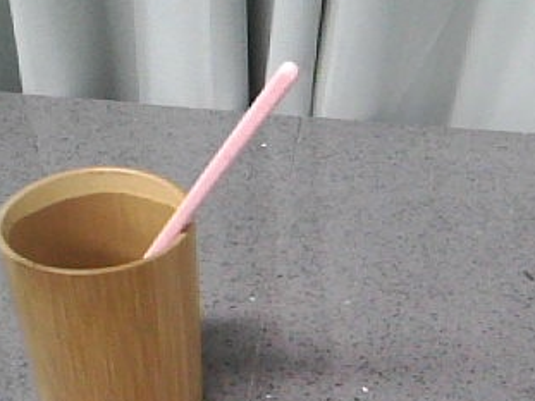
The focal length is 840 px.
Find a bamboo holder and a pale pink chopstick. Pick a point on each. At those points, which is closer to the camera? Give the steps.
Bamboo holder: pixel (110, 319), depth ~ 34.9 cm
Pale pink chopstick: pixel (286, 74), depth ~ 30.1 cm
Comparison: 30.1 < 34.9
Answer: pale pink chopstick
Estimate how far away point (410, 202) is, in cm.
61.6
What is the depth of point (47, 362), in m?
0.372
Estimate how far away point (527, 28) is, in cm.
67.5
